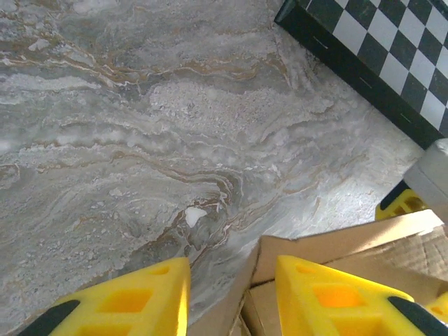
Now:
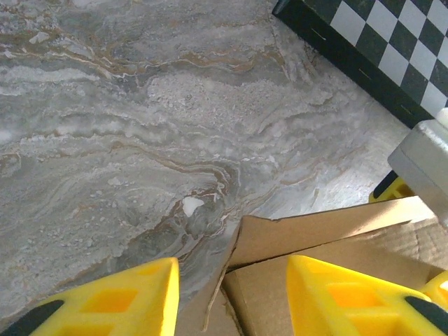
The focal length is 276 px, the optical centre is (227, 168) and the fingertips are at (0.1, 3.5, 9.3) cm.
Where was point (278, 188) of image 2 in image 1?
[280, 197]
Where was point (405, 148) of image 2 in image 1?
[423, 166]
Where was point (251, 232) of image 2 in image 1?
[270, 253]
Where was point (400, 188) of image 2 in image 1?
[408, 200]
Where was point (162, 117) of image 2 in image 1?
[165, 126]
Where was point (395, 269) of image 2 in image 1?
[405, 284]
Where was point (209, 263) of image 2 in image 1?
[212, 274]
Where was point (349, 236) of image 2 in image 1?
[359, 251]
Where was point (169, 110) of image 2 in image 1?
[172, 119]
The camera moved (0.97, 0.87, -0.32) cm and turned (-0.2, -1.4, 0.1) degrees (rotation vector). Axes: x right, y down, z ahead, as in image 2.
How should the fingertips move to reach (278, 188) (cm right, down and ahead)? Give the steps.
Match in image 1: (280, 197)
Lens distortion: small
Without the rotation = (280, 197) rotated by (0.2, 1.4, -0.1) degrees = (287, 196)
Shift in x = 287 - 278 = 9 px, too small to triangulate
Estimated depth ≈ 31.1 cm
Right of the camera = (x - centre x) × depth / focal length = (278 - 227) × 31.1 / 276 = 5.7 cm
Down from the camera = (y - centre y) × depth / focal length = (188 - 168) × 31.1 / 276 = 2.3 cm
From the fingertips = (right, down, depth) - fingertips = (5.7, 2.3, 31.1) - (0.1, 3.5, 9.3) = (5.6, -1.2, 21.8) cm
Would closing now pinch that exact spot? no
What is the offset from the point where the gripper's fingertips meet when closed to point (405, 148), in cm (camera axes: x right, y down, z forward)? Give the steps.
Match in image 1: (423, 166)
Lens distortion: small
Without the rotation = (423, 166) rotated by (0.2, 1.4, -0.1) degrees = (433, 165)
Shift in x = 433 - 405 = 28 px
Pixels from centre = 433 - 227 = 206 px
Depth = (focal length × move right - pixels from centre × move ahead) / shift = (276 × 0.97 - 206 × (-0.32)) / 28 = (267.72 - (-65.92)) / 28 = 333.64 / 28 = 11.9 cm
Right of the camera = (x - centre x) × depth / focal length = (405 - 227) × 11.9 / 276 = 7.7 cm
Down from the camera = (y - centre y) × depth / focal length = (148 - 168) × 11.9 / 276 = -0.9 cm
From the fingertips = (right, down, depth) - fingertips = (7.7, -0.9, 11.9) - (0.1, 3.5, 9.3) = (7.6, -4.4, 2.6) cm
Would closing now pinch that exact spot? no
